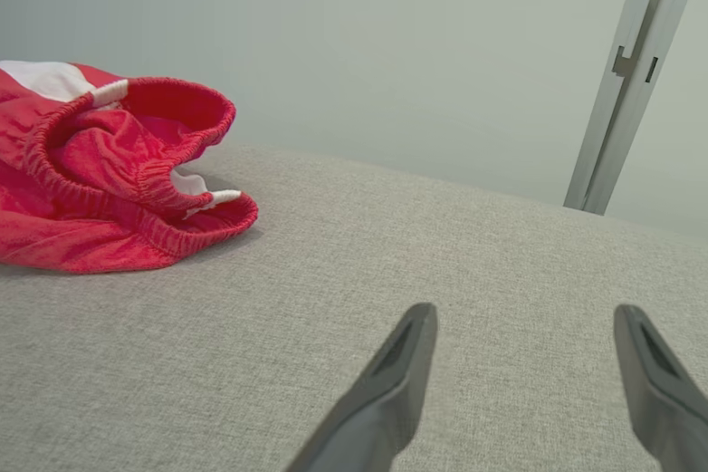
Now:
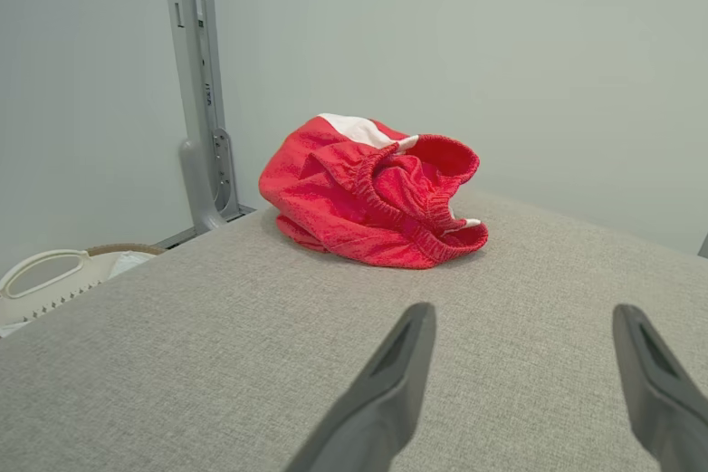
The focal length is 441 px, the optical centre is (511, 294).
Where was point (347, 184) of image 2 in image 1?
[15, 161]
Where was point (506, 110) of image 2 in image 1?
[326, 47]
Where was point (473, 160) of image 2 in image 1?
[227, 108]
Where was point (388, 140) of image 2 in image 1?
[88, 91]
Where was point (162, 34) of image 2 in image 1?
out of view
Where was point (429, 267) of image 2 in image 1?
[168, 265]
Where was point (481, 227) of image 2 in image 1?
[245, 200]
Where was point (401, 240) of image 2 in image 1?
[117, 233]
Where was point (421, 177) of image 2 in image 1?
[139, 139]
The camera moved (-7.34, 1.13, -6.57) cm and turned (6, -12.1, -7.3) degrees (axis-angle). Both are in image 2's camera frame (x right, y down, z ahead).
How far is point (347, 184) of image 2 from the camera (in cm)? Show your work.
In image 1: (15, 161)
Lens distortion: too large to triangulate
Depth ≈ 33.7 cm
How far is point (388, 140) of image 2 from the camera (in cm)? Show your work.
In image 1: (88, 91)
Lens distortion: too large to triangulate
Depth ≈ 38.1 cm
